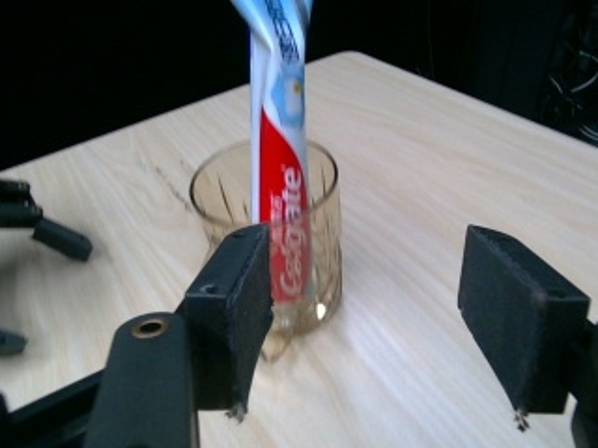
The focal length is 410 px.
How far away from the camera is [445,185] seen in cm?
34.5

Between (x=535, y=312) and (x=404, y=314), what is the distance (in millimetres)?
198

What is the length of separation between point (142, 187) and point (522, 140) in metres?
0.37

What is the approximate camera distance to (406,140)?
1.323ft

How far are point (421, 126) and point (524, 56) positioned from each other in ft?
3.17

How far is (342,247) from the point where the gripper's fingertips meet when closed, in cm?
19.7

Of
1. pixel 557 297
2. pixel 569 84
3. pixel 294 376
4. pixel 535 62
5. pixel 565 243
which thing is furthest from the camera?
pixel 569 84

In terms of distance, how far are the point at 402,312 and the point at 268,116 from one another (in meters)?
0.15

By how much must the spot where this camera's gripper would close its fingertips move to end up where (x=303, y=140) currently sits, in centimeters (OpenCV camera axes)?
(-1.4, -4.8, 9.0)

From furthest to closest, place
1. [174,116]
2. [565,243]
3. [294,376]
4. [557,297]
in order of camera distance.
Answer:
[174,116]
[565,243]
[294,376]
[557,297]

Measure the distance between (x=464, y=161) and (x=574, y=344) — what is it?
0.33 meters

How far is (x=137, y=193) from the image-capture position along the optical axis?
390 millimetres

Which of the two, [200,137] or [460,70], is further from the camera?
[460,70]

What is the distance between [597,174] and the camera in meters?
0.33

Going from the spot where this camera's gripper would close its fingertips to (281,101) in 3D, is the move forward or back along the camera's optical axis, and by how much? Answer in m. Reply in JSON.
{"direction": "forward", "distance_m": 0.079}

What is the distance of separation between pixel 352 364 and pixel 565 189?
9.36 inches

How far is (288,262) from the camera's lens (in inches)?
8.16

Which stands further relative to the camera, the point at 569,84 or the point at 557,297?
the point at 569,84

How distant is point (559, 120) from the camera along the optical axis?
133.7 cm

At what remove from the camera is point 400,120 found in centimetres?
43.3

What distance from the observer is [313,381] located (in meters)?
0.23

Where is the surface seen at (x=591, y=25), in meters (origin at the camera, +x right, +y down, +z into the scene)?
(0.948, -0.647, 1.246)

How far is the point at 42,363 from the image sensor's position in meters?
0.27

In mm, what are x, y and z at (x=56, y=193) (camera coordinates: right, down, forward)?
(-232, -30, 405)

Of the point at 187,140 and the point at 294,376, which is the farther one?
the point at 187,140

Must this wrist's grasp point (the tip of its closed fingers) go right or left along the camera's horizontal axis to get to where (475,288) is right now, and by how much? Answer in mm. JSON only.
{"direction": "right", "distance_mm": 24}

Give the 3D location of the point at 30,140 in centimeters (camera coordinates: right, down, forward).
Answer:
(-50.0, -15.6, 79.1)
